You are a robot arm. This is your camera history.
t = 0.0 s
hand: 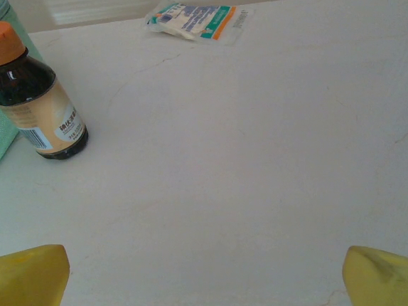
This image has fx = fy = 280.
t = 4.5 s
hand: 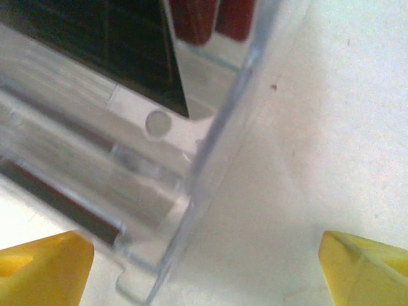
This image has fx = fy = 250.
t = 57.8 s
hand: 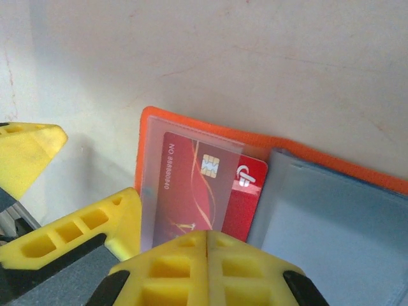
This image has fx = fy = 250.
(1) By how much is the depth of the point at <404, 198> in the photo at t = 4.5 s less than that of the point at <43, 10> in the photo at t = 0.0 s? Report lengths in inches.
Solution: 12.1 inches
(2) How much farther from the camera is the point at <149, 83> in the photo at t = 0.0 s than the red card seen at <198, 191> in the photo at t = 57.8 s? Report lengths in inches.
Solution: 6.2 inches
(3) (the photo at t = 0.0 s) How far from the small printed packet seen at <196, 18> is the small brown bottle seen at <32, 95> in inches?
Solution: 9.4 inches
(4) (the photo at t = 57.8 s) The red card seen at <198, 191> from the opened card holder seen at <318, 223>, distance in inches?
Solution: 2.3 inches
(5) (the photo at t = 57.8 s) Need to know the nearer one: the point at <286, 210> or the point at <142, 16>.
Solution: the point at <286, 210>
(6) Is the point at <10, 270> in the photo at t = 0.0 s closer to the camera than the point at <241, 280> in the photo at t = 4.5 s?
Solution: yep
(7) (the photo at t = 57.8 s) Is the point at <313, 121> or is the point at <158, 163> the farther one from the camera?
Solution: the point at <158, 163>
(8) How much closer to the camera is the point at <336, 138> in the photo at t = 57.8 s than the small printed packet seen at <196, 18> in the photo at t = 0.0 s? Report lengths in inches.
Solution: 10.0 inches
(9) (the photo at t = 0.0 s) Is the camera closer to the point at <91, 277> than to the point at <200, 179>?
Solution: yep
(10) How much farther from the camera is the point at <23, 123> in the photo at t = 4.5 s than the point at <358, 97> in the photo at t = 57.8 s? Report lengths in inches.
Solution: 1.2 inches
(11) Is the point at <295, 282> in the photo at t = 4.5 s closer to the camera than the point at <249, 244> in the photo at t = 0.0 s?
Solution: yep
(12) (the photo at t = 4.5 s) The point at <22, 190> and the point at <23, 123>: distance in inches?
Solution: 1.3 inches
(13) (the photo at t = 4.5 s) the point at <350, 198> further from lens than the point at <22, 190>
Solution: nope
